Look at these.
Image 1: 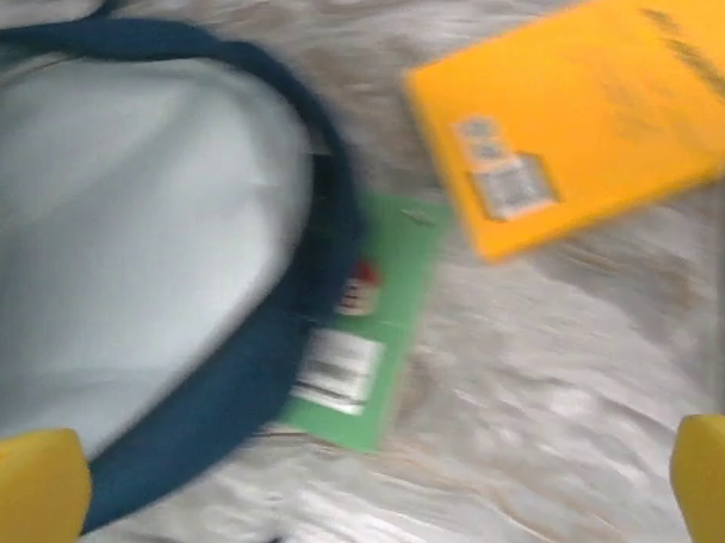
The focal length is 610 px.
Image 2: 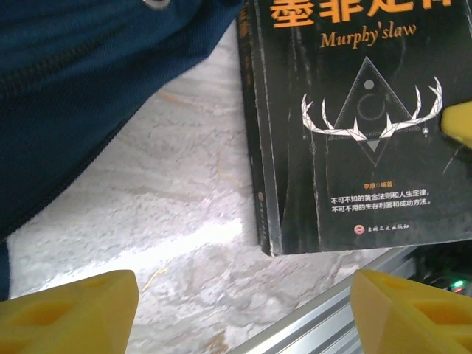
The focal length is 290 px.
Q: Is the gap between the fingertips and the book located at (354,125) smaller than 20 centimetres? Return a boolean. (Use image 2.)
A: true
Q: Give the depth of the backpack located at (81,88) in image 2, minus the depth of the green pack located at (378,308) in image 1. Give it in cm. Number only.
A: -22.6
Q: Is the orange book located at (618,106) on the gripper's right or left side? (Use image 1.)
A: right
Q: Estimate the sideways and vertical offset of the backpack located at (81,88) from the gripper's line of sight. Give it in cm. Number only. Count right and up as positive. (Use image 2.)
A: [-7.6, 4.9]
